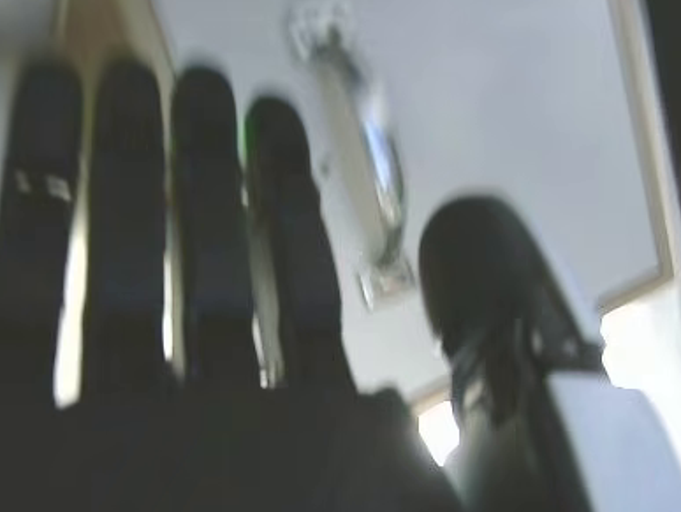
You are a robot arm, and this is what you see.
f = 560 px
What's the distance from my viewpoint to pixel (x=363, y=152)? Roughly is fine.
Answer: Approximately 25 centimeters
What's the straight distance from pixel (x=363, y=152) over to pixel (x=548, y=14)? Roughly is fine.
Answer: Approximately 17 centimeters
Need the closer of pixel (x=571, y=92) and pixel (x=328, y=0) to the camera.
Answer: Pixel (x=328, y=0)
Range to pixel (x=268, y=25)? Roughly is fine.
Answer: Approximately 25 centimeters
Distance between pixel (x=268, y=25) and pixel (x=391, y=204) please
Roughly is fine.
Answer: Approximately 9 centimeters
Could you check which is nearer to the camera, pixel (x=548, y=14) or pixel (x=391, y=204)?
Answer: Pixel (x=391, y=204)
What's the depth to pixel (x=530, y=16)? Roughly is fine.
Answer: Approximately 33 centimeters
